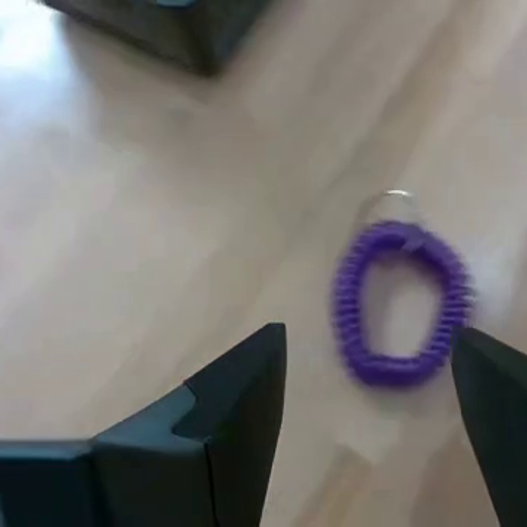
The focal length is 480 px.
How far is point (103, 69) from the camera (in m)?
0.195
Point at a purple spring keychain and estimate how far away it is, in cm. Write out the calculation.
Position in the image: (401, 239)
Edge pixels: (401, 221), (401, 387)
Apparent size = 387 − 221 = 166 px
Physical size ≈ 5.7 cm
Depth = focal length × physical size ÷ apparent size = 480 × 5.7 ÷ 166 = 16.5 cm
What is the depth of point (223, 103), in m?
0.191
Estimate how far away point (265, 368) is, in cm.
8.2
